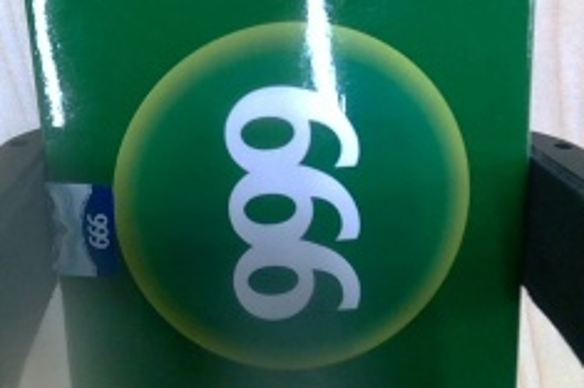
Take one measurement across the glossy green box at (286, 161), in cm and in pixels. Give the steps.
Real size ≈ 7.3 cm
Endpoints: (48, 161), (525, 161)
Apparent size = 525 - 48 = 477 px
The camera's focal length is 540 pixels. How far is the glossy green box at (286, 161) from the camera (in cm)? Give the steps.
Depth = focal length · real size / apparent size = 540 · 7.3 / 477 = 8.3 cm
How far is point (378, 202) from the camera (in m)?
0.081
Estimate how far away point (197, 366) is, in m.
0.087
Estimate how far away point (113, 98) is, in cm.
8.0
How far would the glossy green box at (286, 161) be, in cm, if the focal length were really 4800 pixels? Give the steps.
Depth = focal length · real size / apparent size = 4800 · 7.3 / 477 = 73.5 cm
